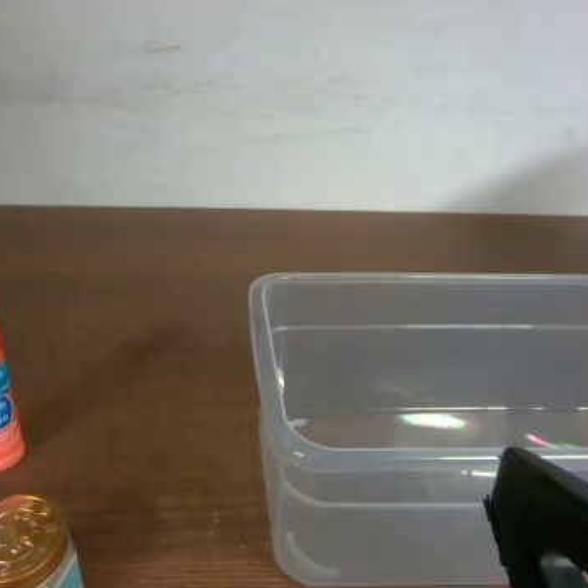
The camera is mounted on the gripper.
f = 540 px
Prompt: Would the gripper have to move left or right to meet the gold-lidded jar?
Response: Left.

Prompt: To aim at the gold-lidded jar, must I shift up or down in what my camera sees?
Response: Down.

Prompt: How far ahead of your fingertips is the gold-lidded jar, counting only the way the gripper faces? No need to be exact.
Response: 7 centimeters.

